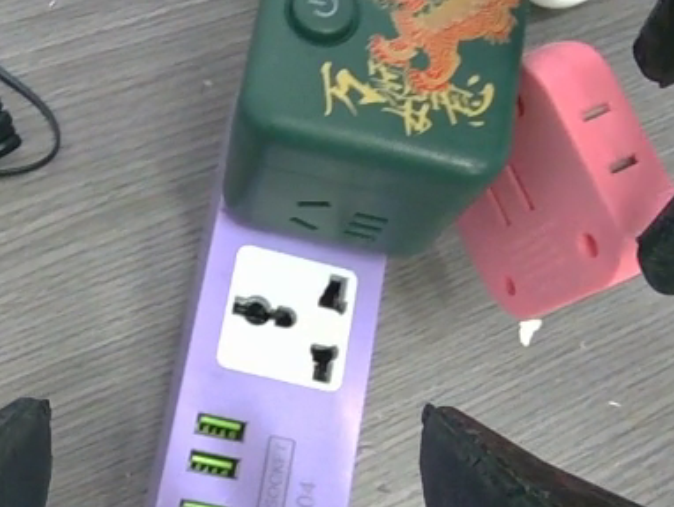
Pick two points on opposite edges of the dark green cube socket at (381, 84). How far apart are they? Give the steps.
Physical span ≈ 5.4 cm
Edges: (249, 58), (514, 111)
Apparent span = √((514 - 249)² + (111 - 58)²) = 270 px
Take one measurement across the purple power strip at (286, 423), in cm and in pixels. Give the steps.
Physical span ≈ 4.9 cm
Edges: (173, 401), (357, 438)
Apparent span = √((357 - 173)² + (438 - 401)²) = 188 px
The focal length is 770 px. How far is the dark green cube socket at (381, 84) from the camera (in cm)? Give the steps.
Depth = focal length · physical span / apparent span = 770 · 5.4 / 270 = 15.4 cm
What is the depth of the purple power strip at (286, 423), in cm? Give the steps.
Depth = focal length · physical span / apparent span = 770 · 4.9 / 188 = 20.1 cm
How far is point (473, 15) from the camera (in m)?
0.157
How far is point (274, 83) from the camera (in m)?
0.150
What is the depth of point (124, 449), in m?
0.217
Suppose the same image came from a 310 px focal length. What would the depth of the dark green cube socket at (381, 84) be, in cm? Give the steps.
Depth = focal length · physical span / apparent span = 310 · 5.4 / 270 = 6.2 cm
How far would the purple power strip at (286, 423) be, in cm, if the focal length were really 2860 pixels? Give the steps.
Depth = focal length · physical span / apparent span = 2860 · 4.9 / 188 = 74.5 cm
